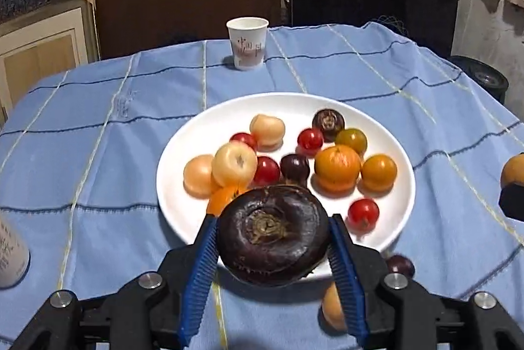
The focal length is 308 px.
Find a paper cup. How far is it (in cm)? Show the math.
Pixel: (246, 43)
Endpoints: (230, 45), (266, 38)
Size in the image = sqrt((266 - 230)^2 + (45 - 38)^2) = 37 px
Physical size: about 6.2 cm
Depth = focal length * physical size / size in the image = 308 * 6.2 / 37 = 51.6 cm
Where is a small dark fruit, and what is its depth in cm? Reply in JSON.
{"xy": [402, 263], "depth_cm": 22.4}
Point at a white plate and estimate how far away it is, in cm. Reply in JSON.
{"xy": [177, 178], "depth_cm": 30.1}
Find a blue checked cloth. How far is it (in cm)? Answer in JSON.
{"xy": [102, 138], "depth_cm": 38.5}
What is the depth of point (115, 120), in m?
0.42
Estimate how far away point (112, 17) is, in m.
1.11
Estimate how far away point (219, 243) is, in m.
0.11
